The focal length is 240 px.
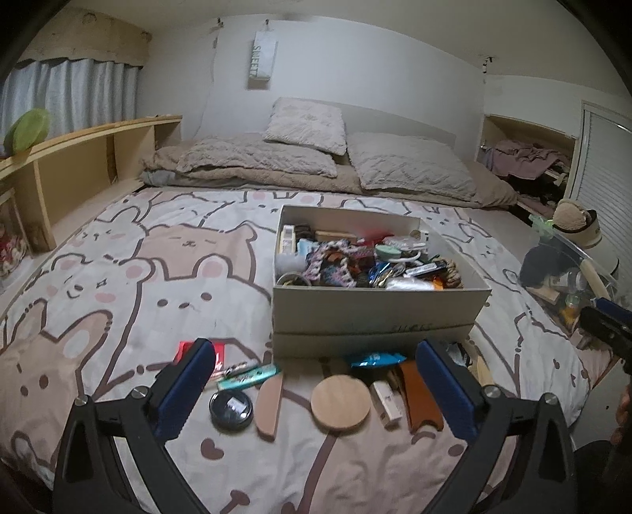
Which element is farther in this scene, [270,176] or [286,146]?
[286,146]

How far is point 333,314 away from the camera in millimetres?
271

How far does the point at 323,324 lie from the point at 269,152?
34.08 inches

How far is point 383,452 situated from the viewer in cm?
19.7

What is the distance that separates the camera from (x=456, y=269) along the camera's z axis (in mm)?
365

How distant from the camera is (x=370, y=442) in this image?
0.21m

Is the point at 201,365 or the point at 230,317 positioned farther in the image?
the point at 230,317

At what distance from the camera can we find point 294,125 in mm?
957

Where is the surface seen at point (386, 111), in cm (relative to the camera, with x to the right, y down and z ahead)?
(42.5, -93.4, 115.1)

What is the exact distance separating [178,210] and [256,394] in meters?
0.63

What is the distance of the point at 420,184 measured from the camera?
3.235ft

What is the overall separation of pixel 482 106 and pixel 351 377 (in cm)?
191.4

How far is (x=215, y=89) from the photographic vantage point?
0.97m

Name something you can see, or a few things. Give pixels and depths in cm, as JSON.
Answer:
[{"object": "wooden disc", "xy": [341, 401], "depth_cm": 23.6}]

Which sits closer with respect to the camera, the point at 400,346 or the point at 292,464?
the point at 292,464

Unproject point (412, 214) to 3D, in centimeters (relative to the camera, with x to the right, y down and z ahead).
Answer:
(37.0, -21.3, 83.7)

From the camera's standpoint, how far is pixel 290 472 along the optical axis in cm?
17.7

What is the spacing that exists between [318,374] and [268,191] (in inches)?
28.23
